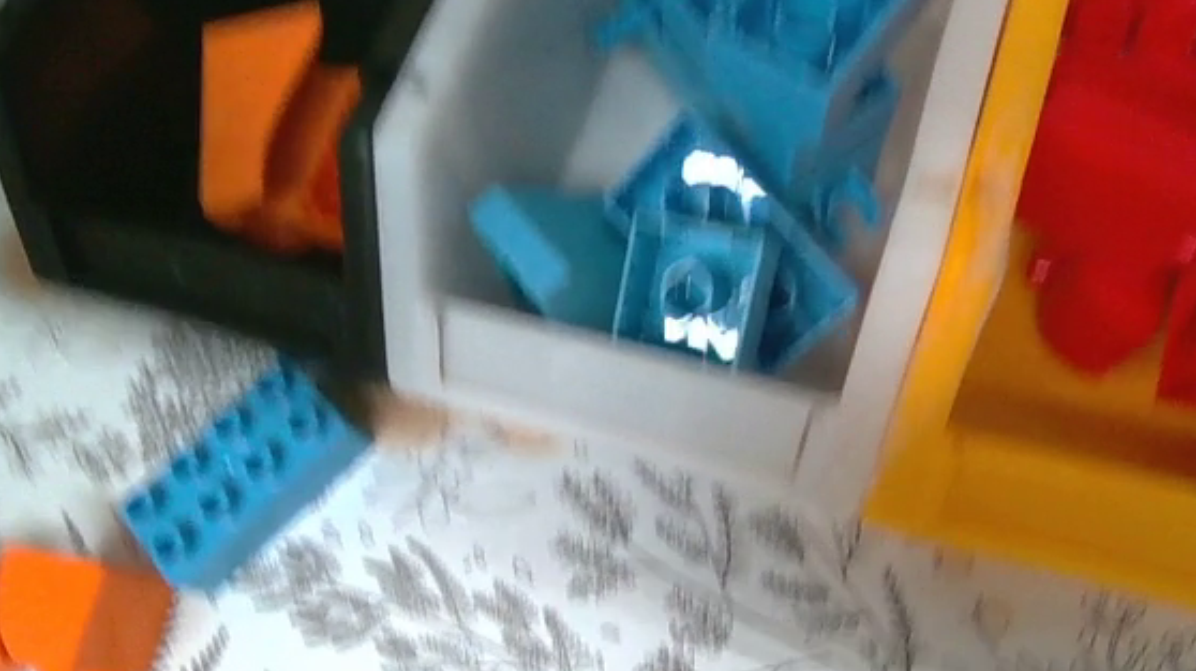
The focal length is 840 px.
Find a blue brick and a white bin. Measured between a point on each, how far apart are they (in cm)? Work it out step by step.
Blue brick: pixel (281, 444), depth ≈ 22.7 cm
White bin: pixel (504, 95), depth ≈ 20.7 cm
Offset across the image ≈ 10.7 cm
Depth offset = 22.7 − 20.7 = 2.0 cm
Distance = √(offset across the image² + depth offset²) = √(10.7² + 2.0²) = 10.9 cm
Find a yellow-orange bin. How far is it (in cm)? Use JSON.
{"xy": [1023, 459], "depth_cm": 17.0}
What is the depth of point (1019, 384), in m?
0.22
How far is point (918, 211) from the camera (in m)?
0.16
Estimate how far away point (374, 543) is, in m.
0.24
